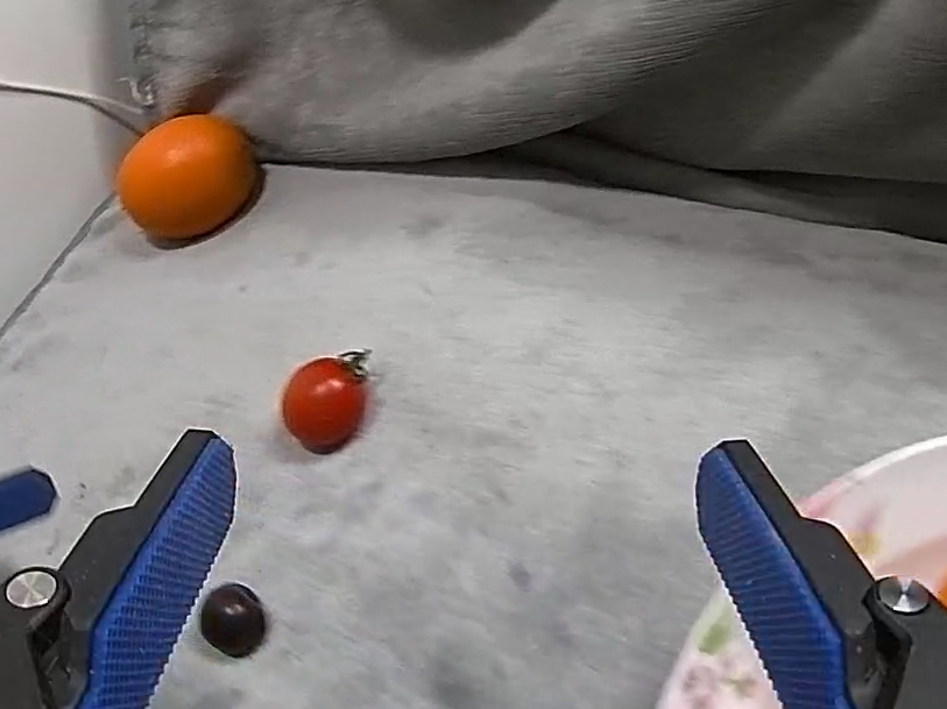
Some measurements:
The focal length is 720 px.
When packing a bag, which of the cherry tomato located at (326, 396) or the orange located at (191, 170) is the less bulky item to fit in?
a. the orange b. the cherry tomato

b.

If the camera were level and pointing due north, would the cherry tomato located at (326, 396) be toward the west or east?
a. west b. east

a.

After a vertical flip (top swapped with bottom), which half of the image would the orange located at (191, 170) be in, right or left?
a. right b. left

b.

